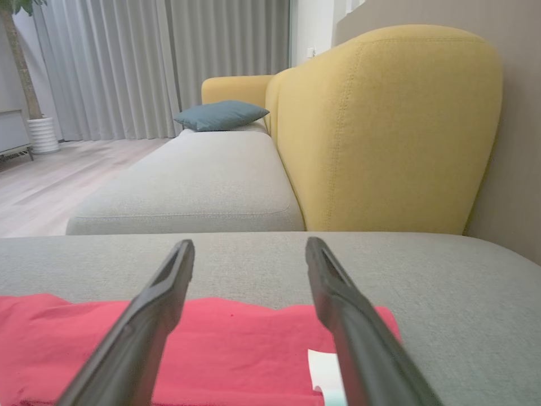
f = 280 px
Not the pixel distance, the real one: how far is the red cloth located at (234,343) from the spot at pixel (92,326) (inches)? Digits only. 4.5
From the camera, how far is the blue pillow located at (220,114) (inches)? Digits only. 65.9
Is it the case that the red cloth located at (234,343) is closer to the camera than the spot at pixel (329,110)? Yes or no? Yes.
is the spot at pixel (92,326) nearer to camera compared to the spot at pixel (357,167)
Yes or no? Yes.
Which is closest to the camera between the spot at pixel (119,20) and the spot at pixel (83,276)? spot at pixel (83,276)
